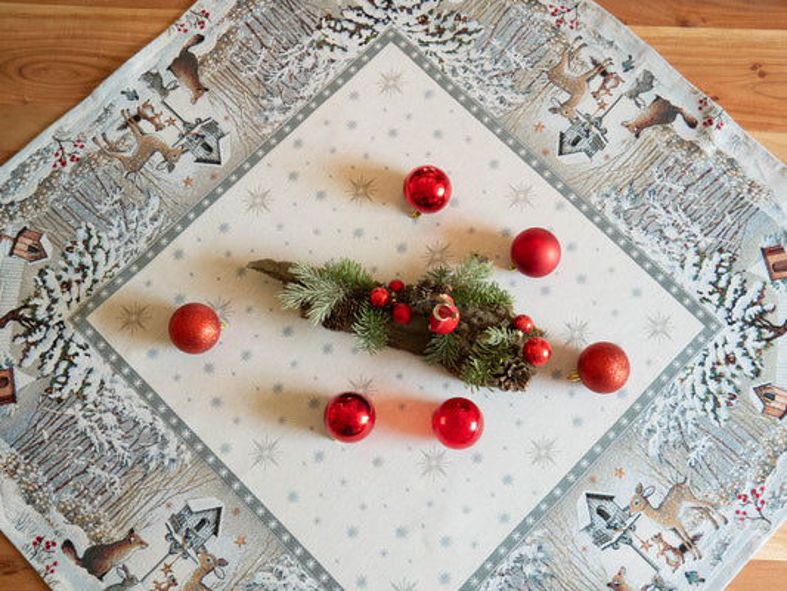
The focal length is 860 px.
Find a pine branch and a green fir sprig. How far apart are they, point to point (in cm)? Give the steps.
Pine branch: at (371, 328), depth ~ 101.5 cm
Green fir sprig: at (324, 287), depth ~ 101.6 cm
Offset across the image ~ 7.4 cm
Depth offset = 101.6 - 101.5 = 0.1 cm
Total distance = sqrt(offset across the image**2 + depth offset**2) = sqrt(7.4**2 + 0.1**2) = 7.4 cm
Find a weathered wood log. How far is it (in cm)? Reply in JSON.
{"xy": [421, 324], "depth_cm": 103.5}
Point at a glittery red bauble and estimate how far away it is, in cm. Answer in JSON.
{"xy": [603, 367], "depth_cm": 102.7}
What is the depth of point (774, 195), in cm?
113.0
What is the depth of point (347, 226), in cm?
111.0
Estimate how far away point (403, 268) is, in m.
1.101
